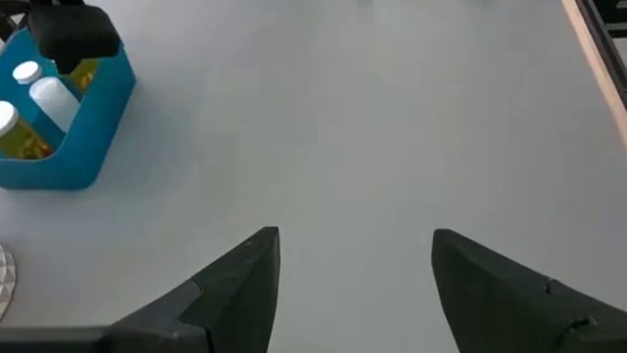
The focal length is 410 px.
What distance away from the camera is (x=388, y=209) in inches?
14.78

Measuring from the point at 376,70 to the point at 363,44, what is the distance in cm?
4.7

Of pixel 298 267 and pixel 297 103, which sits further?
pixel 297 103

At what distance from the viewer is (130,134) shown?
1.486ft

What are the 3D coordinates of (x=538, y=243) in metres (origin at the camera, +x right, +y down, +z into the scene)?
(0.195, 0.058, 0.346)

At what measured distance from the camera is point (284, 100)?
45.6 cm

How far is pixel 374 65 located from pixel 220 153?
0.668 feet

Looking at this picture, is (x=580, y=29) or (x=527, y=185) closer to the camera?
(x=527, y=185)

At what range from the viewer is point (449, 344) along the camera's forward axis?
31.1 cm

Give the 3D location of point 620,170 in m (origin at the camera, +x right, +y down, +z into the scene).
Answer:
(0.291, -0.005, 0.374)

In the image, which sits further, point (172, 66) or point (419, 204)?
point (172, 66)

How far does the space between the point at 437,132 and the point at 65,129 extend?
15.90 inches

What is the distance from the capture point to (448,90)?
0.442 meters

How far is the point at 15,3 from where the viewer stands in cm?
55.9

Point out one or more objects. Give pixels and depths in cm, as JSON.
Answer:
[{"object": "blue bin", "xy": [78, 160], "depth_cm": 39.2}]

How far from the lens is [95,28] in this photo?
13.19 inches

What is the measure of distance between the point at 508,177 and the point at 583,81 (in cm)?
15.9

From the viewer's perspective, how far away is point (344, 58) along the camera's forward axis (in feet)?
1.580
